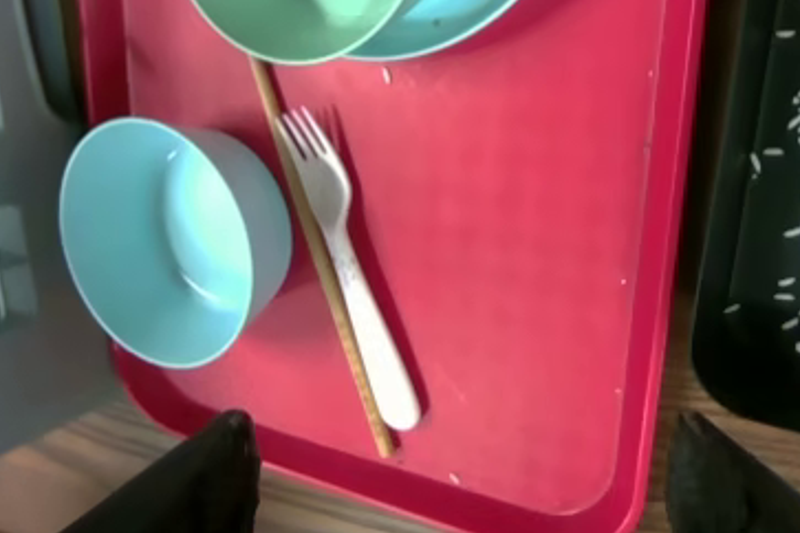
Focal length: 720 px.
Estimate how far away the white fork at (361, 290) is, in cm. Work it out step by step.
Real span ≈ 15.9 cm
Endpoints: (298, 111), (410, 428)
Span in the image = √((410 − 298)² + (428 − 111)²) = 336 px
Depth = focal length × real span / span in the image = 720 × 15.9 / 336 = 34.1 cm
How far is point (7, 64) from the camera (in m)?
0.345
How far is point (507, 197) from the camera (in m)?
0.301
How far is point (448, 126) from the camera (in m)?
0.305
